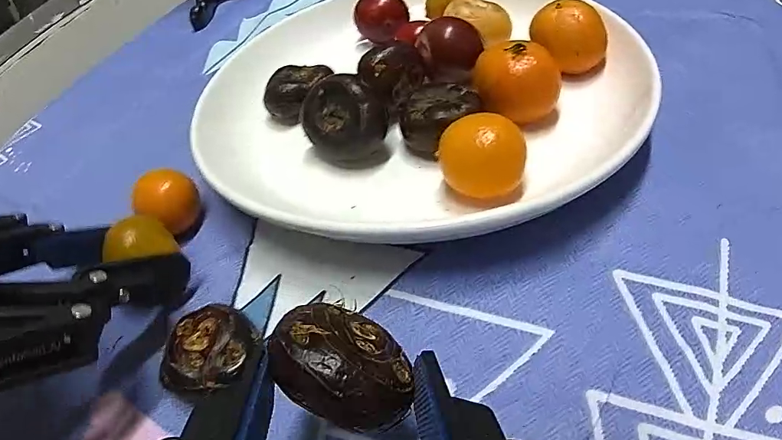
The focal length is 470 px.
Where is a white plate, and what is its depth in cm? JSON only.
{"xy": [258, 163], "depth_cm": 24.5}
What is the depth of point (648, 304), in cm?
14.6
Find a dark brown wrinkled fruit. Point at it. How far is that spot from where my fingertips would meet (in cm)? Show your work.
Where the fingertips would meet: at (348, 374), depth ≈ 12.9 cm
Dark brown wrinkled fruit: at (335, 360), depth ≈ 10.9 cm
Ahead = object depth - fingertip depth = 10.9 - 12.9 = -2.0 cm
Right of the fingertips ≈ -0.3 cm
Down from the fingertips ≈ -0.9 cm
Straight-line distance = √(ahead² + right² + down²) = √((-2.0)² + (-0.3)² + (-0.9)²) = 2.2 cm
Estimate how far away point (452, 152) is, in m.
0.18
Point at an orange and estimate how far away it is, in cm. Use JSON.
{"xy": [484, 152], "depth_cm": 17.1}
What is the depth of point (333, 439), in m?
0.15
